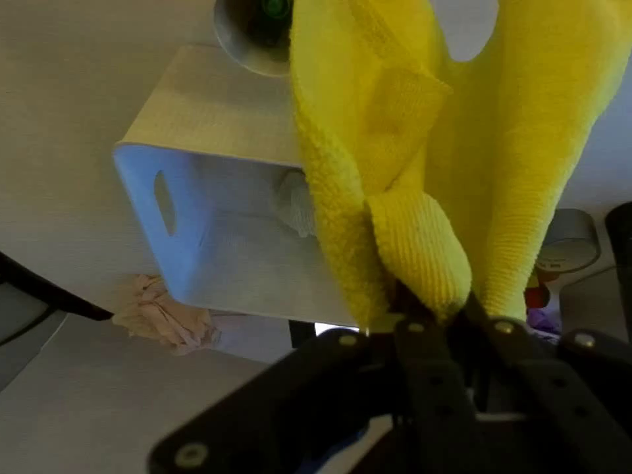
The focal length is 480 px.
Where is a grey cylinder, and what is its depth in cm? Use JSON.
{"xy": [569, 239], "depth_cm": 64.3}
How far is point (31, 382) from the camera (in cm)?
210.1
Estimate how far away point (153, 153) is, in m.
0.49
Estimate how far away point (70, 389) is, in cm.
206.7
